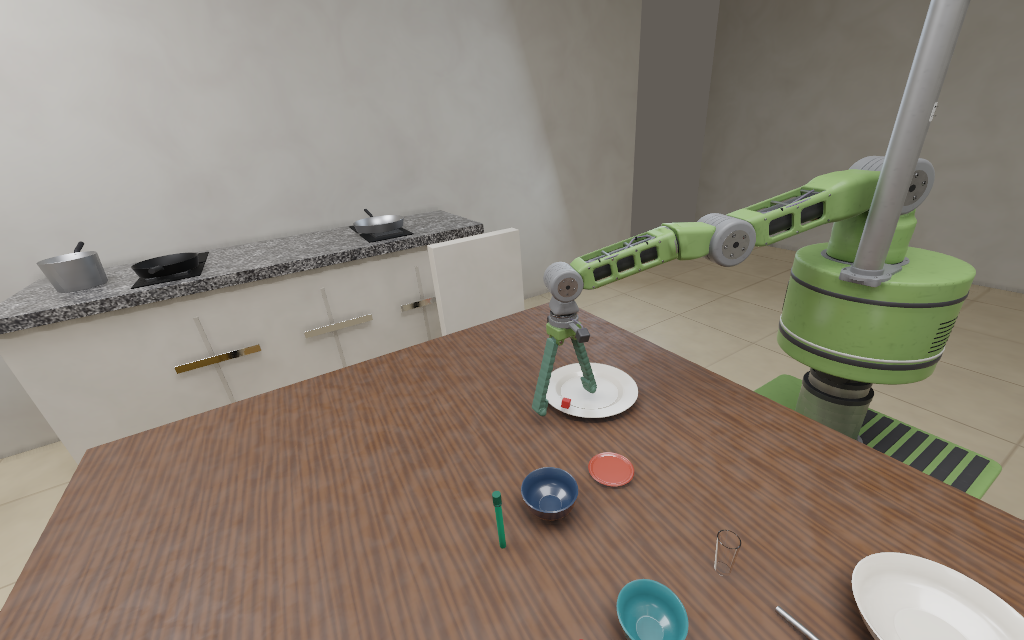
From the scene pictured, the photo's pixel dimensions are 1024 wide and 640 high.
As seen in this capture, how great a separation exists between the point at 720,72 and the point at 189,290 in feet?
17.588

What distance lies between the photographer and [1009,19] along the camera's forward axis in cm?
282.9

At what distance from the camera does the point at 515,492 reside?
2.776 feet

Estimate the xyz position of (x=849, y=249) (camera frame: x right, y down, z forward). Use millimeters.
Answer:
(825, -172, 998)

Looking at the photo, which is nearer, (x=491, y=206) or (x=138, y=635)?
(x=138, y=635)

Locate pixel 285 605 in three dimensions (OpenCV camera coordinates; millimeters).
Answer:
(-374, 471, 673)

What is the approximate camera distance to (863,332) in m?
0.952

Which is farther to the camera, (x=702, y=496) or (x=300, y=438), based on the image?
(x=300, y=438)

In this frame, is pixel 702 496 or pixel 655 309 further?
pixel 655 309

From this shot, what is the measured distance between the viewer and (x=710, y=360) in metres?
2.614

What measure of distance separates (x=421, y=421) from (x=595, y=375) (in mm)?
510

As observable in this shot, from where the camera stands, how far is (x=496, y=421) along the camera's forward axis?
3.463ft

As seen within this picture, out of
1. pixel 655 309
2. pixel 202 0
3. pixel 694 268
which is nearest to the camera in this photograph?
pixel 202 0

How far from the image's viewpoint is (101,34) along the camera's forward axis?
1933 millimetres

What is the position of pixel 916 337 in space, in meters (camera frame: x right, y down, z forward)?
(0.912, 0.039, 0.920)

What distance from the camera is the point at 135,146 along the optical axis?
6.947 feet

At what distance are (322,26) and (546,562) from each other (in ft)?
9.542

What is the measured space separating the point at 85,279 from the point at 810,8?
18.687 ft

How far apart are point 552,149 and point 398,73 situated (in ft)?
4.337

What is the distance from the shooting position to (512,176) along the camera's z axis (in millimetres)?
3282

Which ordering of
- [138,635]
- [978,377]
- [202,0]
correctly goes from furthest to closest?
[978,377] > [202,0] > [138,635]

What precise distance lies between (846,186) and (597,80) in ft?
9.891

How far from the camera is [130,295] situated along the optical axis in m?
1.764
